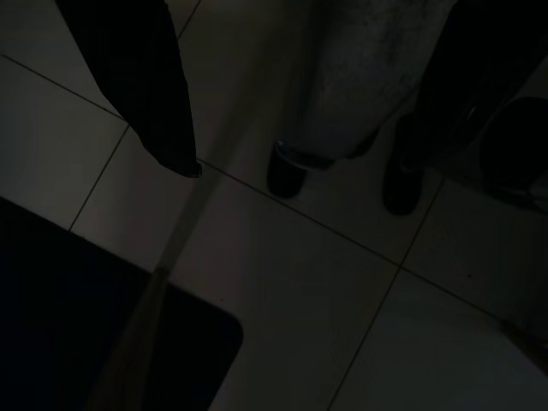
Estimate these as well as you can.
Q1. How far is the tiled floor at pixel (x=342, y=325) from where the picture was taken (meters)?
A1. 0.652 meters

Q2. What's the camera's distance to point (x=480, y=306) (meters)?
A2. 0.656 meters

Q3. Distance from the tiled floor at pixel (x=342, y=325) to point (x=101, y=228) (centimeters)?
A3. 49.4 centimeters

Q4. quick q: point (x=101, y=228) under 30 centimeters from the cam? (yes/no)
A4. no

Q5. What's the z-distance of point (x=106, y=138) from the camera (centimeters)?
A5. 65.4 centimeters

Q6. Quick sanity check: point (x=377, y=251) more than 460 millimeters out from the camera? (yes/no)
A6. yes

